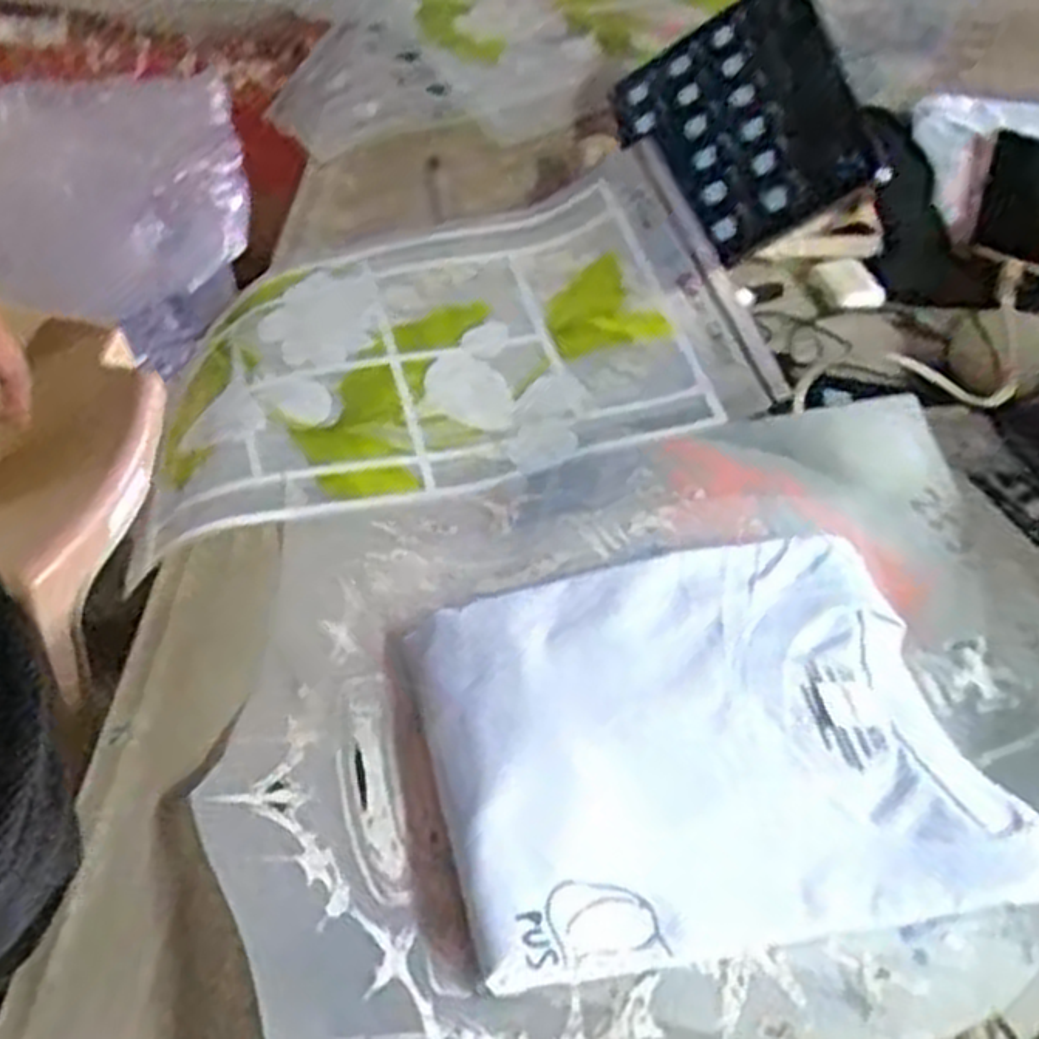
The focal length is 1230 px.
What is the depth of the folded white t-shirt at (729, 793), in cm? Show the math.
Endpoints: (468, 923), (1038, 821)
Real span ~ 29.1 cm
Span in pixels = sqrt((1038 - 468)**2 + (923 - 821)**2) = 579 px
Depth = focal length * real span / span in pixels = 1230 * 29.1 / 579 = 61.8 cm
